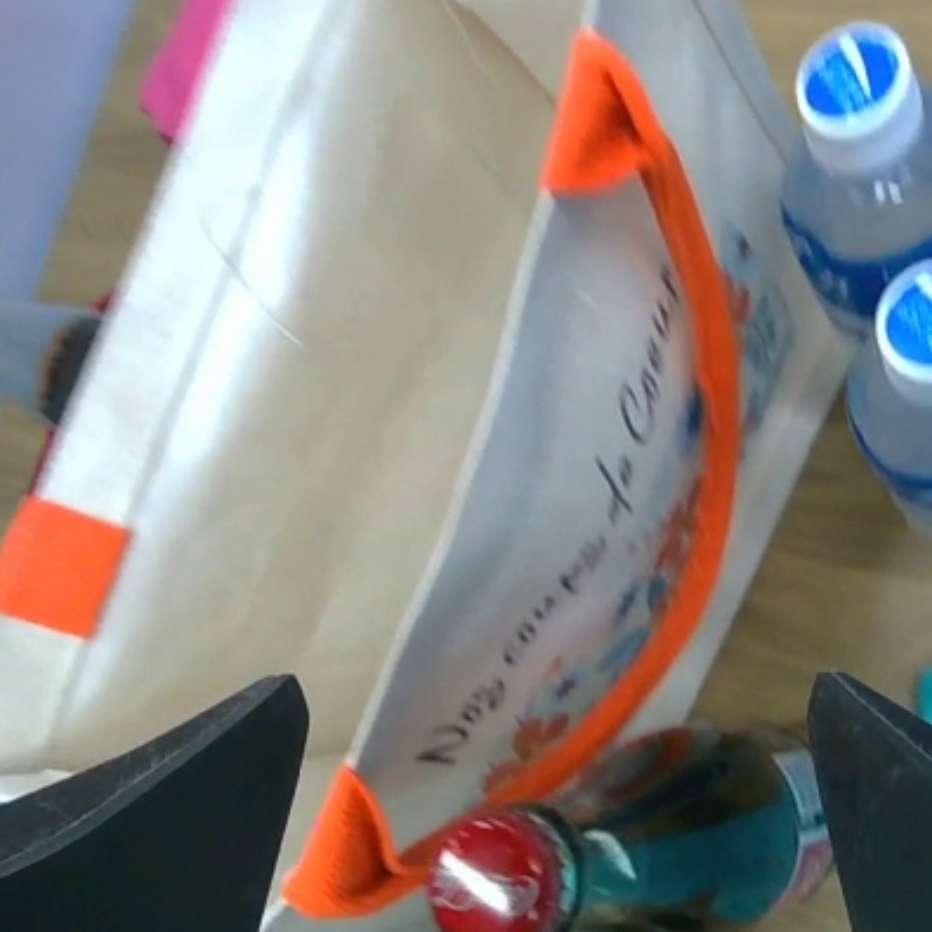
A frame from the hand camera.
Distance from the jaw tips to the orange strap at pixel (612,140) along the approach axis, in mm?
137 mm
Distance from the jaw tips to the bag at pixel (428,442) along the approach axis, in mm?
226 mm
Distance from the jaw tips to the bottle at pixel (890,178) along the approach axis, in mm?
168 mm
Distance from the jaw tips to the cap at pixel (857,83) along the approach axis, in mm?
169 mm
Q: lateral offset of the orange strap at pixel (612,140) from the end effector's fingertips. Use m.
right 0.013 m
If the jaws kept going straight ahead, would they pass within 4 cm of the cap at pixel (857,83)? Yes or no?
no
